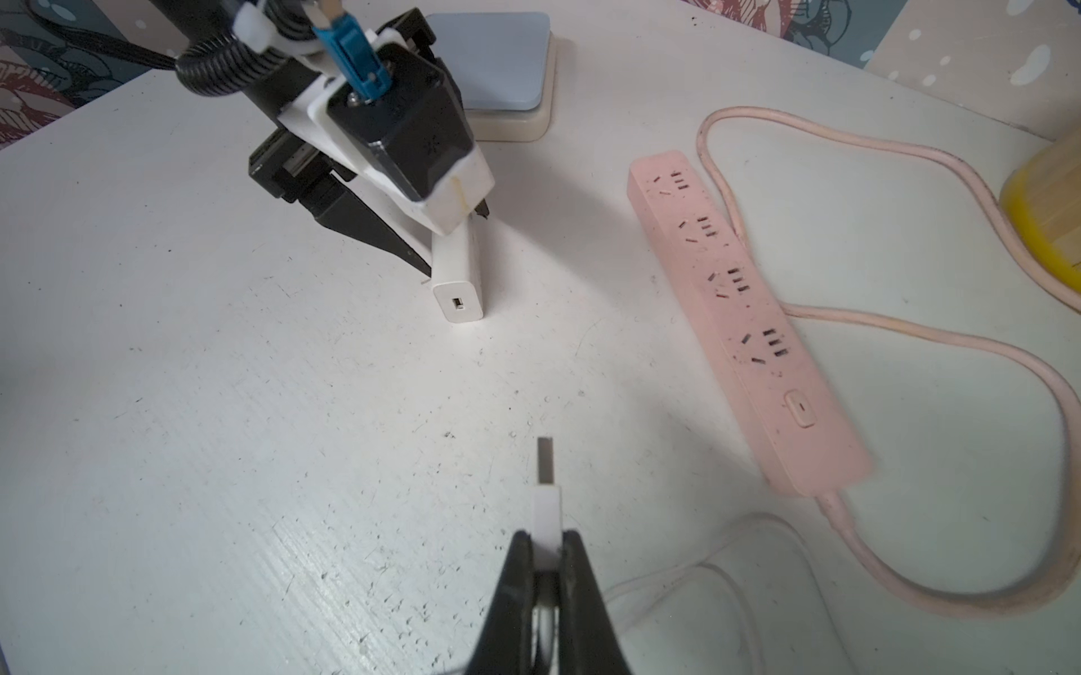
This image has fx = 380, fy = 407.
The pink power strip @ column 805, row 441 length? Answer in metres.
0.228 m
